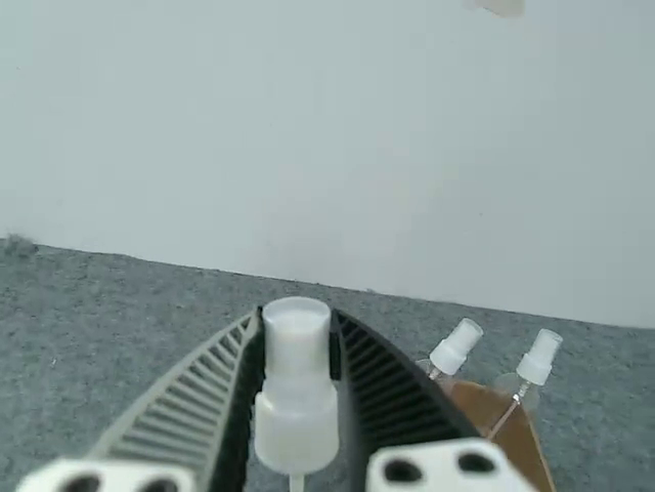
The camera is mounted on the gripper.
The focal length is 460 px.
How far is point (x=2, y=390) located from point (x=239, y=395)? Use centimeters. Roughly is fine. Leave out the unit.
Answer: 35
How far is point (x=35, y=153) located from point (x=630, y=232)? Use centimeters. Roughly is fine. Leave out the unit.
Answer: 71
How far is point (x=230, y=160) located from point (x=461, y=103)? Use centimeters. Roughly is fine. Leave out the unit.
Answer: 25
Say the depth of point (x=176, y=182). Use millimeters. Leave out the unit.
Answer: 501
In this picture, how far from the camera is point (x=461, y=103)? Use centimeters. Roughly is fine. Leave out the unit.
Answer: 49
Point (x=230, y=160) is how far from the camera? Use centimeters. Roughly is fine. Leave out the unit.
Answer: 49
